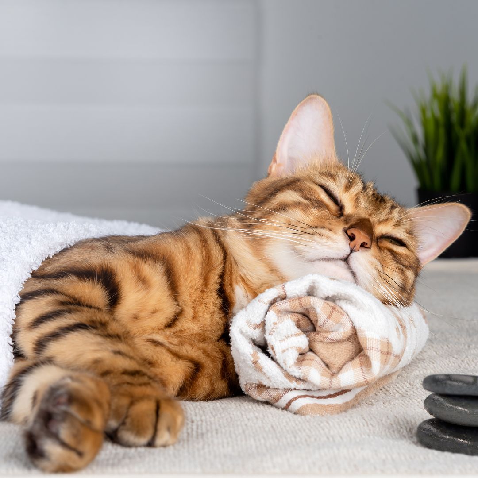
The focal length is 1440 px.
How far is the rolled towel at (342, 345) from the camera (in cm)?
78.6
